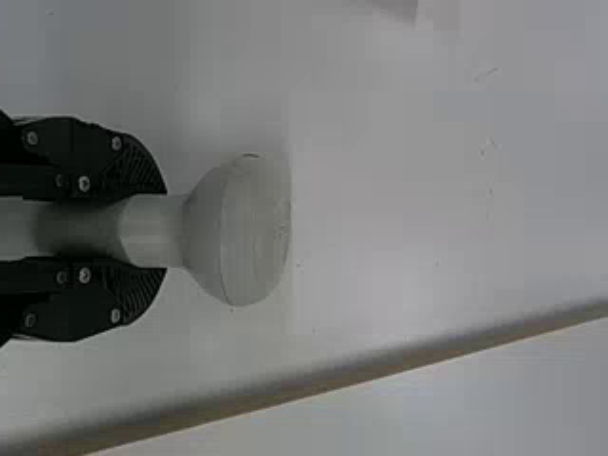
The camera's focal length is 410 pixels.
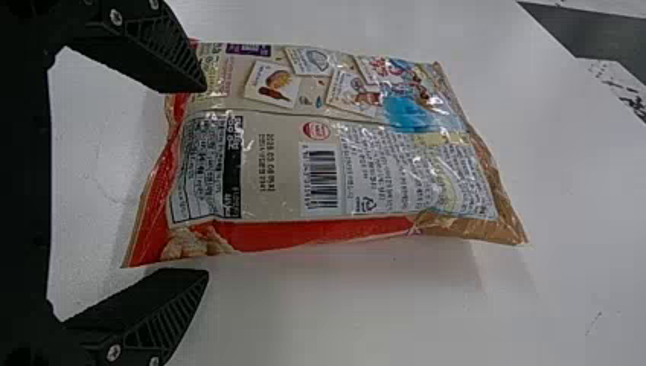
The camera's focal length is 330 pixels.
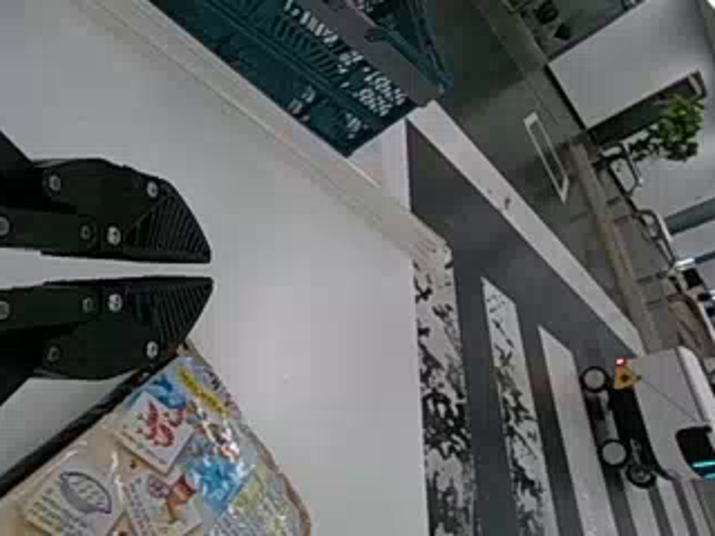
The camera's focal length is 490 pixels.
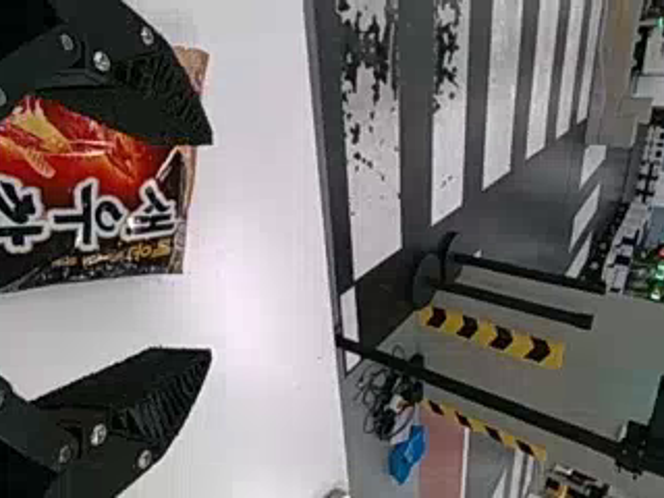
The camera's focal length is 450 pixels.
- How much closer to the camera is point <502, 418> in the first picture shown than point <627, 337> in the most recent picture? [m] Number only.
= 1.867
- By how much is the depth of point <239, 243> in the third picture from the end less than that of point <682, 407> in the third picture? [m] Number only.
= 2.623
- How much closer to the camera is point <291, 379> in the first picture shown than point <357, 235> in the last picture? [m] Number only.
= 1.674
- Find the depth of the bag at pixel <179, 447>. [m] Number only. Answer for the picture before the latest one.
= 0.282
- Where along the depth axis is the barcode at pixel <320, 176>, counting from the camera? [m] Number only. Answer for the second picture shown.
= 0.172
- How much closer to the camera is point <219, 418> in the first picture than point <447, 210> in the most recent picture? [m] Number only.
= 2.389
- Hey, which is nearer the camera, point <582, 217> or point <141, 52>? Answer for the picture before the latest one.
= point <141, 52>
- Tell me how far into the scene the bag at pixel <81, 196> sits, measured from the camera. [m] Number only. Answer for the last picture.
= 0.300
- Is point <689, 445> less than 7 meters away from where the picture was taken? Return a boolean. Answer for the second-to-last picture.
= True
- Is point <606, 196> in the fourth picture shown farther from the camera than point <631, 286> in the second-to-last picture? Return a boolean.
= True
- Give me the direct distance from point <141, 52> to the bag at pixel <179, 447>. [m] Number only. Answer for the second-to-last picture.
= 0.339
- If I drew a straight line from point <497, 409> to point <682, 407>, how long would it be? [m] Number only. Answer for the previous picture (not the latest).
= 1.335
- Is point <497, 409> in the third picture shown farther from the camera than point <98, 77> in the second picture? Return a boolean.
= True
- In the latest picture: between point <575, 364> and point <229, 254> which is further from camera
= point <575, 364>
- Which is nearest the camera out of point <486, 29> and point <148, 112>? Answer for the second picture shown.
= point <148, 112>
